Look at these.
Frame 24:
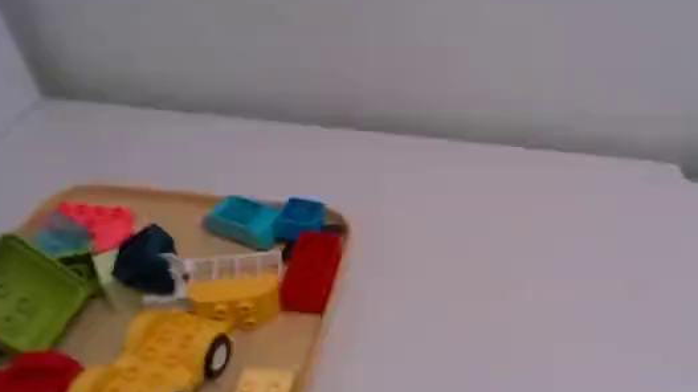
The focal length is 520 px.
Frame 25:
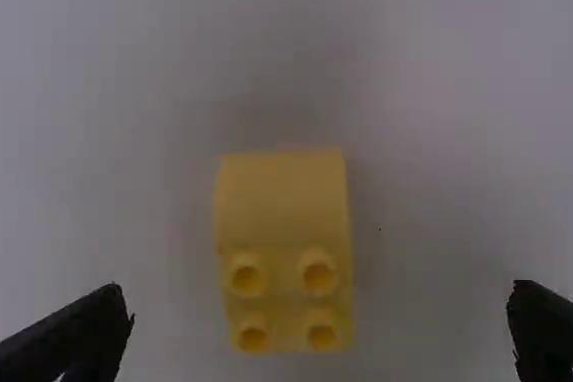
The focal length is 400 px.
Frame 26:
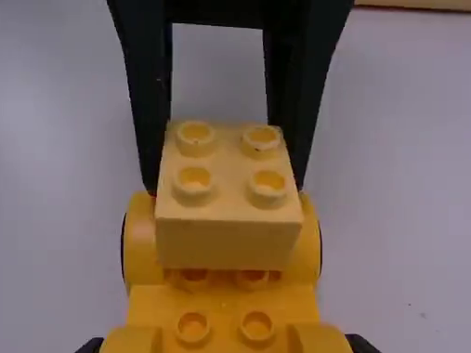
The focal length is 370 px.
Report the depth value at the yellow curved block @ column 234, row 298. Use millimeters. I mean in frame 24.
That's 348 millimetres.
